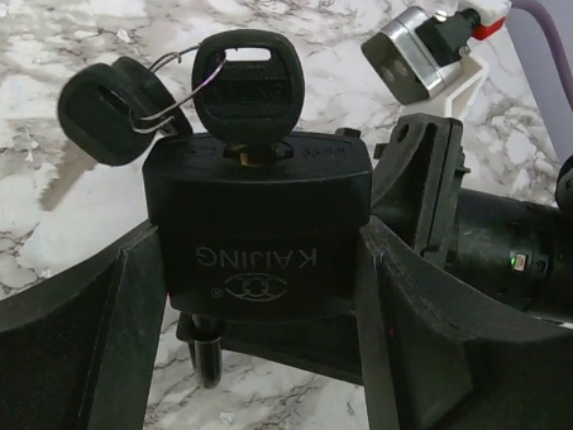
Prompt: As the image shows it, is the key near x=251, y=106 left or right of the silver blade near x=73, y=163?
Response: right

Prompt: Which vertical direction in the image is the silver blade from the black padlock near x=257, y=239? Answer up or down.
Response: up

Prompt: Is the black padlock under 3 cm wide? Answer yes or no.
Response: no

